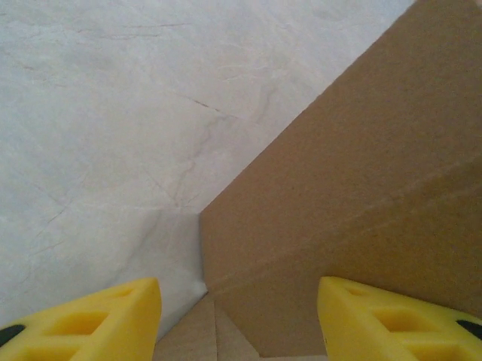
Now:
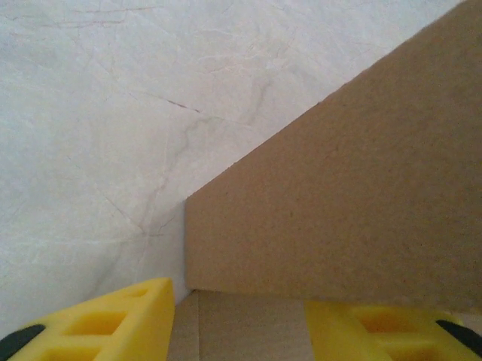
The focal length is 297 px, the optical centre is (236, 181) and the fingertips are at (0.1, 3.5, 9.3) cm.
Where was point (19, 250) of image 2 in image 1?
[86, 209]
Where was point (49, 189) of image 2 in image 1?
[106, 164]
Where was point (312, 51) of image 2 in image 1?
[309, 64]
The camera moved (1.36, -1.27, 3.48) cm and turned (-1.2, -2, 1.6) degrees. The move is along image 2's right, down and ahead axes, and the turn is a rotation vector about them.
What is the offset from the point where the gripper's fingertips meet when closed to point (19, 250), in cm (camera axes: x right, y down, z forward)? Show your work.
In image 1: (86, 209)
Lens distortion: small
Corrected for the turn = (86, 209) rotated by (1.2, 2, -1.6) degrees = (100, 206)
Shift in x = 100 - 19 = 81 px
Pixels from centre = 100 - 236 = -136 px
Depth = (focal length · move right - pixels from centre · move ahead) / shift = (297 · 1.36 - (-136) · 3.48) / 81 = (403.92 - (-473.28)) / 81 = 877.2 / 81 = 10.8 cm
Right of the camera = (x - centre x) · depth / focal length = (19 - 236) · 10.8 / 297 = -7.9 cm
Down from the camera = (y - centre y) · depth / focal length = (250 - 181) · 10.8 / 297 = 2.5 cm
Offset = (right, down, depth) - fingertips = (-7.9, 2.5, 10.8) - (0.1, 3.5, 9.3) = (-8.0, -1.0, 1.5) cm
If I closed now, would that point be between the fingertips? no
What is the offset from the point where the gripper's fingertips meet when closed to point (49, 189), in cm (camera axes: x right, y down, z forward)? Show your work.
In image 1: (106, 164)
Lens distortion: small
Corrected for the turn = (106, 164) rotated by (1.2, 2, -1.6) degrees = (118, 161)
Shift in x = 118 - 49 = 69 px
Pixels from centre = 118 - 236 = -118 px
Depth = (focal length · move right - pixels from centre · move ahead) / shift = (297 · 1.36 - (-118) · 3.48) / 69 = (403.92 - (-410.64)) / 69 = 814.56 / 69 = 11.8 cm
Right of the camera = (x - centre x) · depth / focal length = (49 - 236) · 11.8 / 297 = -7.4 cm
Down from the camera = (y - centre y) · depth / focal length = (189 - 181) · 11.8 / 297 = 0.3 cm
Offset = (right, down, depth) - fingertips = (-7.4, 0.3, 11.8) - (0.1, 3.5, 9.3) = (-7.5, -3.2, 2.5) cm
If I closed now, would that point be between the fingertips? no
